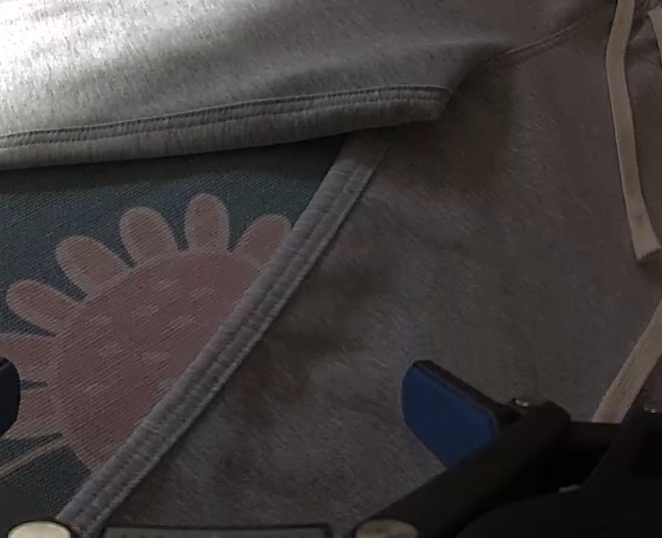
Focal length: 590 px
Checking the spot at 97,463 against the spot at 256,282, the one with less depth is the spot at 97,463.
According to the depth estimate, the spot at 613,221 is 29.9 centimeters from the camera.
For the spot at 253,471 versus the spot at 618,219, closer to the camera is the spot at 253,471.
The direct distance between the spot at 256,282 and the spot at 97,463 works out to 8.9 centimeters.
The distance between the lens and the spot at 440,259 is 25.6 centimeters.
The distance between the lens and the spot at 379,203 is 25.7 centimeters.
